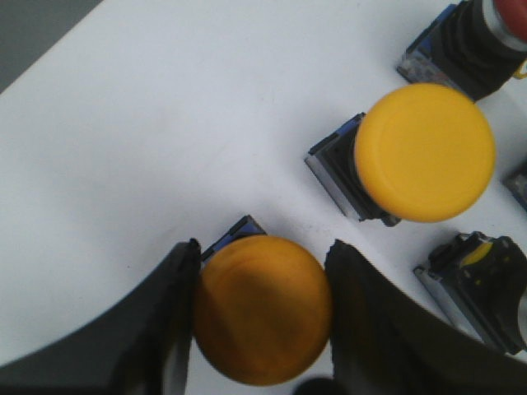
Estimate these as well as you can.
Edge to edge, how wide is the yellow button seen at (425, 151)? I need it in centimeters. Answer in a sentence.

The real width of the yellow button seen at (425, 151) is roughly 3.8 centimeters.

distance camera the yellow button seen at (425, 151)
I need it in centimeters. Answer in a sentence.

Seen from the camera, the yellow button seen at (425, 151) lies at a depth of 11.0 centimeters.

